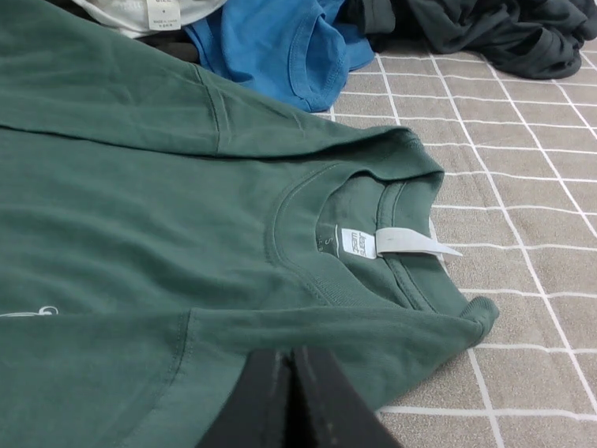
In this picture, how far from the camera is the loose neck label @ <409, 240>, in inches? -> 15.7 in
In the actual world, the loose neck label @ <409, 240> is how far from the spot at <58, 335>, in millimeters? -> 192 mm
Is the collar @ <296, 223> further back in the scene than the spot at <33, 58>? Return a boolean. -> False
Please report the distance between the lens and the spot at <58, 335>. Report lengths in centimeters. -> 32.3 cm
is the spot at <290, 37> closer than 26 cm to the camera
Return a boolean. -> False
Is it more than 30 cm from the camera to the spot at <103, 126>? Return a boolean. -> True
